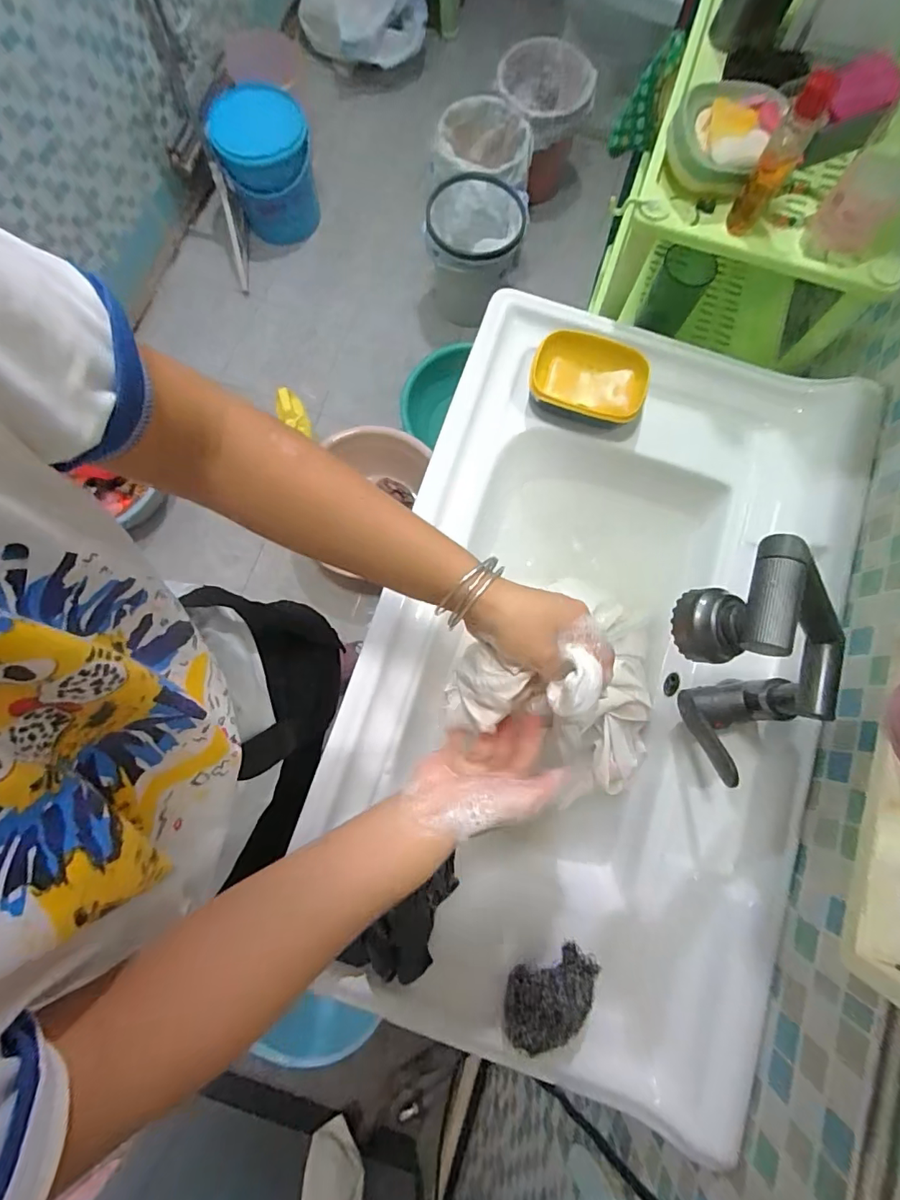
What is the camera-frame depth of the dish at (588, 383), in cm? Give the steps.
Edge pixels: (532, 361), (647, 392)
True size across the line of sight ≈ 13.9 cm
Size in pixels = √((647 − 532)² + (392 − 361)²) = 119 px
Focal length ≈ 500 px
Depth = focal length × true size / size in pixels = 500 × 13.9 / 119 = 58.4 cm
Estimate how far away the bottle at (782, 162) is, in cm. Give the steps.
Edge pixels: (833, 70), (734, 236)
True size across the line of sight ≈ 18.5 cm
Size in pixels = √((833 − 734)² + (236 − 70)²) = 193 px
Depth = focal length × true size / size in pixels = 500 × 18.5 / 193 = 47.9 cm
